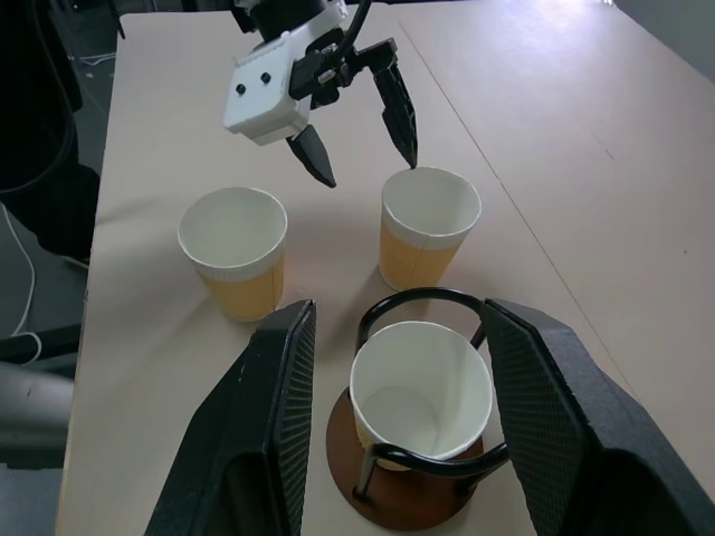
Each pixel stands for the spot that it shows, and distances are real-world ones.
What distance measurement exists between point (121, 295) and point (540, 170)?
423 millimetres

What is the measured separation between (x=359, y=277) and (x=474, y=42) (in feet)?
1.495

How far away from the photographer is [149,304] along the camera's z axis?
0.350 m

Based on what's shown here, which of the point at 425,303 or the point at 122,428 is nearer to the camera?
the point at 122,428

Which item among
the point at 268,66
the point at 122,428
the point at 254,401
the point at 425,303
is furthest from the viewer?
the point at 425,303

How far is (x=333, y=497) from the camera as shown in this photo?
27.7cm

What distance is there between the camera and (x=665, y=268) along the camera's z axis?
1.309ft

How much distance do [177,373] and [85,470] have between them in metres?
0.079

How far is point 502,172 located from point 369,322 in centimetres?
29.7

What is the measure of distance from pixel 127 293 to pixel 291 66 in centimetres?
22.9

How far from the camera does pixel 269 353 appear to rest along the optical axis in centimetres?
7.4

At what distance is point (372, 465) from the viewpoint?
0.667 ft

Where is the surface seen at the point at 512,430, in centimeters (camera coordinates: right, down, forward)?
(3.1, 3.1, 8.4)

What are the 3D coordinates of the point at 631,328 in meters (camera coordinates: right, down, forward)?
(0.231, 0.050, 0.360)

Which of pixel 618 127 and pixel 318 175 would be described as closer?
pixel 318 175

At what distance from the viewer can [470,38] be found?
0.640m

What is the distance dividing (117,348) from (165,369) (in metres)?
0.041

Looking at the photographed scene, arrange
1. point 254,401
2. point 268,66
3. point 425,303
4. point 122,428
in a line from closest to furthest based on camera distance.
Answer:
point 254,401 → point 268,66 → point 122,428 → point 425,303

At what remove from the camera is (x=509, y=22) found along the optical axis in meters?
0.680

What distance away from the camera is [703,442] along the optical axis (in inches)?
12.17

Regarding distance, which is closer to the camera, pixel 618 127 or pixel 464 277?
pixel 464 277

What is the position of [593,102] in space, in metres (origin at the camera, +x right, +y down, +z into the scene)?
(0.311, -0.214, 0.559)

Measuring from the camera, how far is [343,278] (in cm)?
37.4
